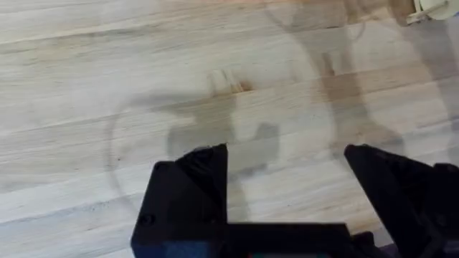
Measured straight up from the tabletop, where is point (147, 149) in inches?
0.0 inches.
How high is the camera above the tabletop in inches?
18.2 inches.
